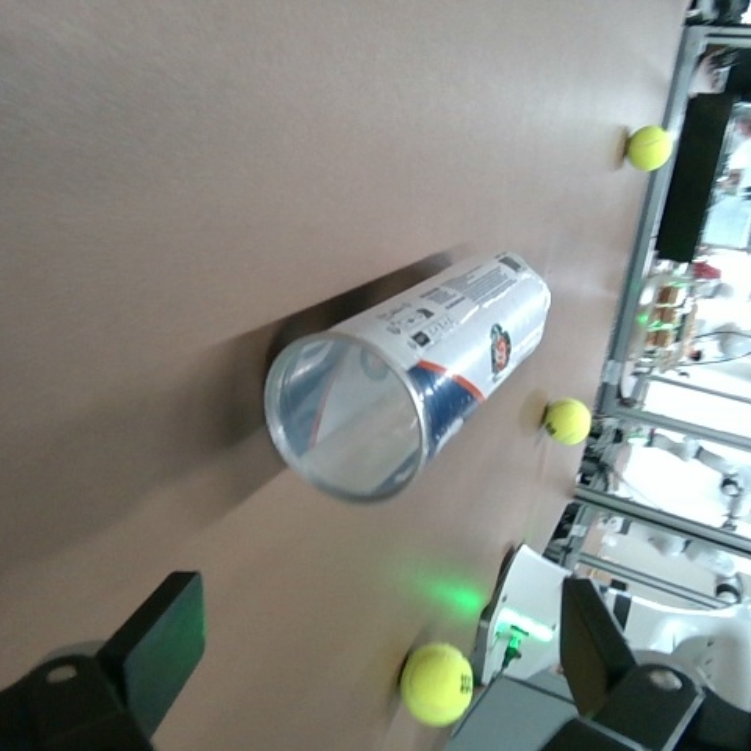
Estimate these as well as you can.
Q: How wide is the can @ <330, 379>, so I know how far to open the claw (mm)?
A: About 66 mm.
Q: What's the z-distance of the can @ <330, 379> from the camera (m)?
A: Close to 0.259 m.
